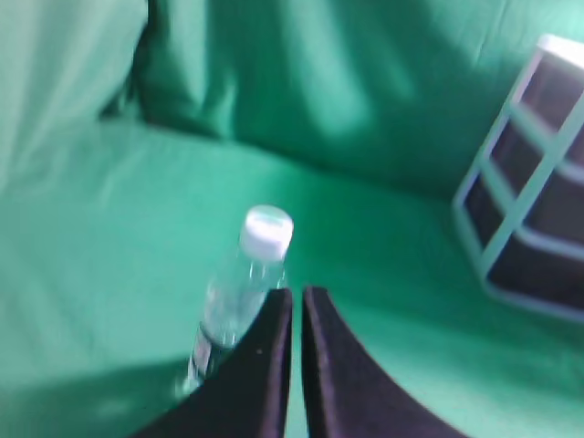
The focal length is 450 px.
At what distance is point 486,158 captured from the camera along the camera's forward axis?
2.197 feet

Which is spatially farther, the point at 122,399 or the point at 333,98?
the point at 333,98

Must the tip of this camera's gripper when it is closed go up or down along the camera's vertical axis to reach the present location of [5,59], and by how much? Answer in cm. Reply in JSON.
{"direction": "up", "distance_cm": 17.4}

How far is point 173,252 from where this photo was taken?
0.498 meters

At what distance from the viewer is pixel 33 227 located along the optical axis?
47.7cm

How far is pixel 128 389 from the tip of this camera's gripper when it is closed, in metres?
0.292

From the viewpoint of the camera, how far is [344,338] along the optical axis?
0.091 m

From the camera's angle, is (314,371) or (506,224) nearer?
(314,371)

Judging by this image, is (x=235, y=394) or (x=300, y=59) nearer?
(x=235, y=394)

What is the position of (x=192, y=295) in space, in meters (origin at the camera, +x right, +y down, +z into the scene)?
(-0.100, 0.091, 0.451)

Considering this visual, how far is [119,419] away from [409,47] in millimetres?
579

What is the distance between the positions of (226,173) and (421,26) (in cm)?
34.6

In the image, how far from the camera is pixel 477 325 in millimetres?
516

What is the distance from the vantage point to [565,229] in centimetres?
51.8

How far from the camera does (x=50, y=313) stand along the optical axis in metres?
0.396

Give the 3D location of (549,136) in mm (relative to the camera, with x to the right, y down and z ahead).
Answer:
(298, -78, 524)

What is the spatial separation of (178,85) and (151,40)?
0.232 ft

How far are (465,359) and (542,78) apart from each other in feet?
1.195

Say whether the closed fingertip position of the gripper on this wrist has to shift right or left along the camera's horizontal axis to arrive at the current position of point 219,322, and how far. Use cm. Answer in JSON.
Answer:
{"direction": "left", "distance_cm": 5.2}

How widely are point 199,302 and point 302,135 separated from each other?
372 mm

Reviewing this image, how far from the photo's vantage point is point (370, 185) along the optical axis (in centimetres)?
74.9

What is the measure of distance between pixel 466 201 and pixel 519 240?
0.171 metres

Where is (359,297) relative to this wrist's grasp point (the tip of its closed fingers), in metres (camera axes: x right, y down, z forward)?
(0.075, 0.074, 0.388)

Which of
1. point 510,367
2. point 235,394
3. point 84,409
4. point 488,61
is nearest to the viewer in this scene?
point 235,394

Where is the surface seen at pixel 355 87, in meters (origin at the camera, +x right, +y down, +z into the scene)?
(0.097, -0.180, 0.691)

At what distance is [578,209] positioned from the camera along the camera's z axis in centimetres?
50.4

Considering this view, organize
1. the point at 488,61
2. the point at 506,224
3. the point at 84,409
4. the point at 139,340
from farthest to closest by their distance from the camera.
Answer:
the point at 488,61, the point at 506,224, the point at 139,340, the point at 84,409
